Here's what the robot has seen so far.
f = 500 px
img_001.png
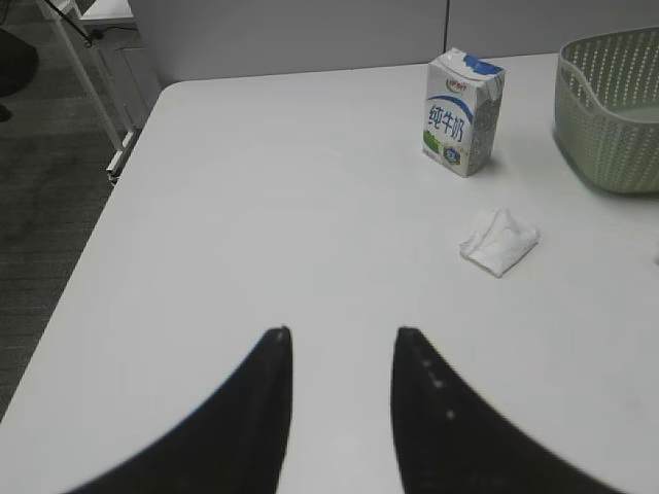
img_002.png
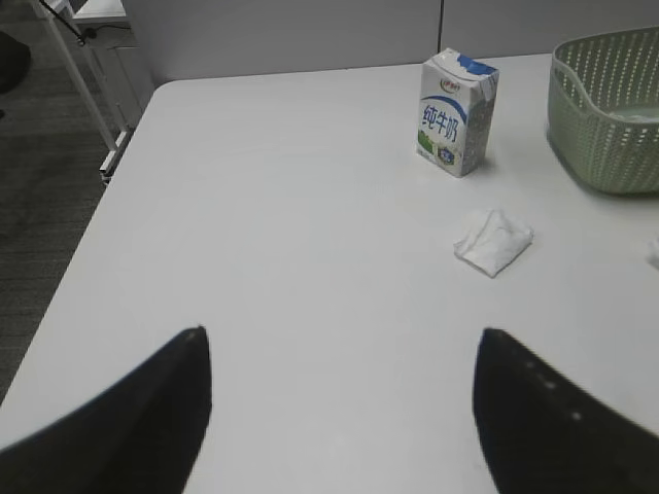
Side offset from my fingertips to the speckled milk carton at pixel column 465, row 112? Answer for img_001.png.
right 11 cm

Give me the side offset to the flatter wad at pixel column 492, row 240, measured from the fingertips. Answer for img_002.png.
right 13 cm

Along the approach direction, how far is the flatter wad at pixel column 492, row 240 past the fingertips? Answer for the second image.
30 cm

